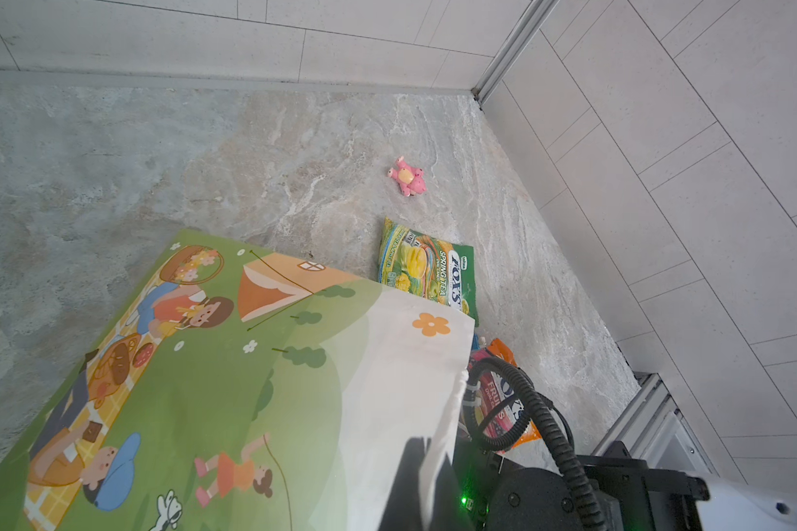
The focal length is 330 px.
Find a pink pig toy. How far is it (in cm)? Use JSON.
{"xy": [407, 176], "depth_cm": 54.1}
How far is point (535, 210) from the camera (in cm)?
70.9
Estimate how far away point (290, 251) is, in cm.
41.7
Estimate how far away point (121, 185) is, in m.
0.358
